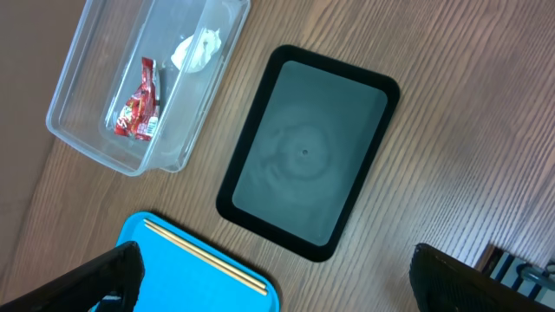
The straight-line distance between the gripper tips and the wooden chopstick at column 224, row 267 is 40.1 centimeters.
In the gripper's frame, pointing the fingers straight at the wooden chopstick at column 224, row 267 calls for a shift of 8.5 centimeters left and 28.6 centimeters down.
